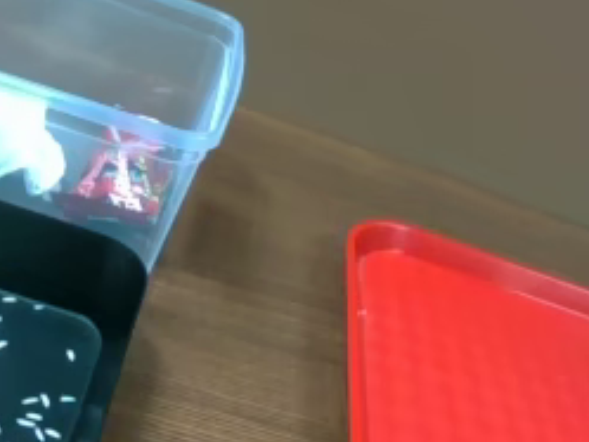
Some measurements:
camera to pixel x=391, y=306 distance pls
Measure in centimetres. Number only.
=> 45.3
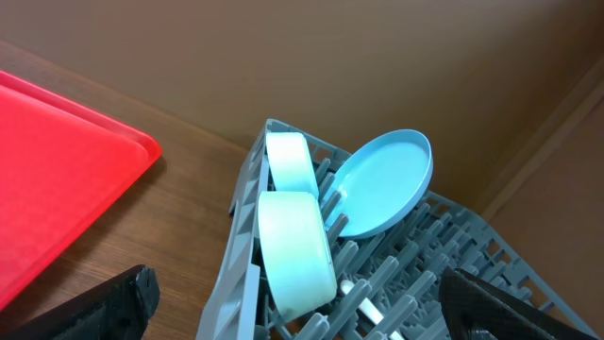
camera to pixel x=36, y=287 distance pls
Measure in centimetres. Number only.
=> 23.2
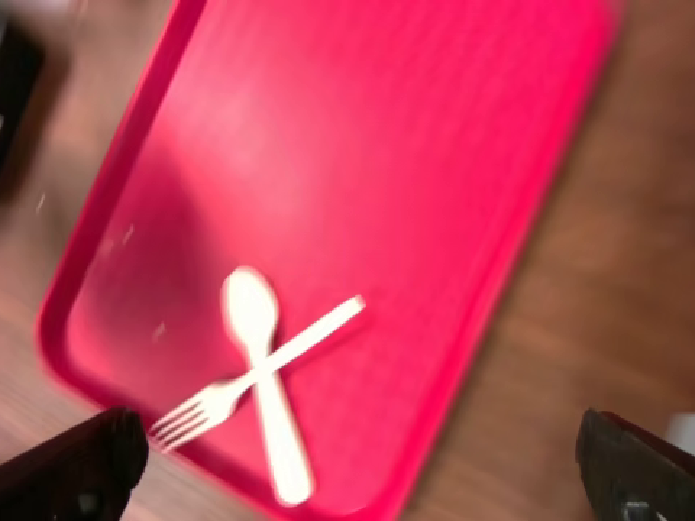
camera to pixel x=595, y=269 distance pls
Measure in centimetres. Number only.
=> 29.1
